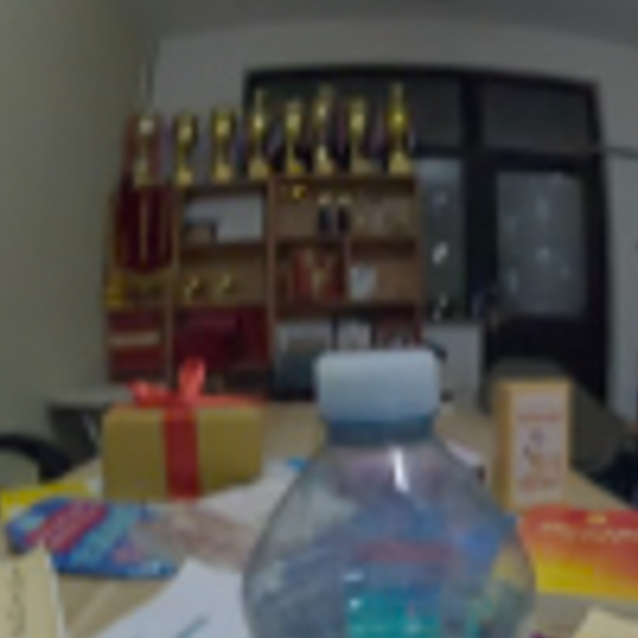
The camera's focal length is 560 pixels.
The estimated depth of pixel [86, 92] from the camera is 2.71 metres.
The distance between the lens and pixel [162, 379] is 3.14 metres.
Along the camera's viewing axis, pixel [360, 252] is 3.15 metres out.
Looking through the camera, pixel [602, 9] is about 2.86 metres away.
